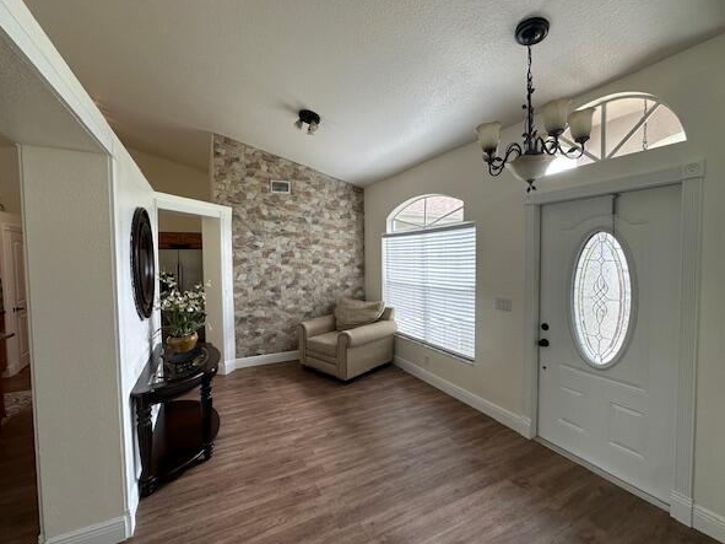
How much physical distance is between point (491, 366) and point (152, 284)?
3.26m

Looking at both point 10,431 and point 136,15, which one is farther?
point 10,431

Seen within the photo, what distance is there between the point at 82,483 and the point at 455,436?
2616 mm

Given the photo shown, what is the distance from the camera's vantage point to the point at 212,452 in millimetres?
2603

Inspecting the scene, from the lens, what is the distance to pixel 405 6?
185cm

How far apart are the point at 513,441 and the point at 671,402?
45.4 inches

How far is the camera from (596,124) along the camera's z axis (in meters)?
2.40

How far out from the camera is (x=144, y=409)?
2.06 m

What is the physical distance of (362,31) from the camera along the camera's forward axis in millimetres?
2072

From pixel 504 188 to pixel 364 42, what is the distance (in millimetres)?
1709

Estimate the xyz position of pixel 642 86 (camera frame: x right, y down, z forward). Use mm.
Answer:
(1783, -1185, 2102)

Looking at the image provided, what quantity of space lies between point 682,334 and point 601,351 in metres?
0.52

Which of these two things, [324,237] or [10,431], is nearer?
[10,431]

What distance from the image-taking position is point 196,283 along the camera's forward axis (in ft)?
16.8

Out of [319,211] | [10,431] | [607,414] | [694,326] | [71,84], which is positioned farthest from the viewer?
[319,211]

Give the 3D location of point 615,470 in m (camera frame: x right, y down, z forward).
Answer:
(1.80, 1.41, 2.36)

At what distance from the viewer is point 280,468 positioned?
2.43 metres

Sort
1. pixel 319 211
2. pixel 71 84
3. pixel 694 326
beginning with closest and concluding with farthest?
pixel 71 84, pixel 694 326, pixel 319 211

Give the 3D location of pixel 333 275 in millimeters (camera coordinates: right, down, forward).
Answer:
(-484, 55, 5204)

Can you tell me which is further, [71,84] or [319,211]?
[319,211]

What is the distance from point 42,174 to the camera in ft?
5.29

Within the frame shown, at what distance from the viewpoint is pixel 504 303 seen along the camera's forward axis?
301cm

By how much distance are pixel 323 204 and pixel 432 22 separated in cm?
334
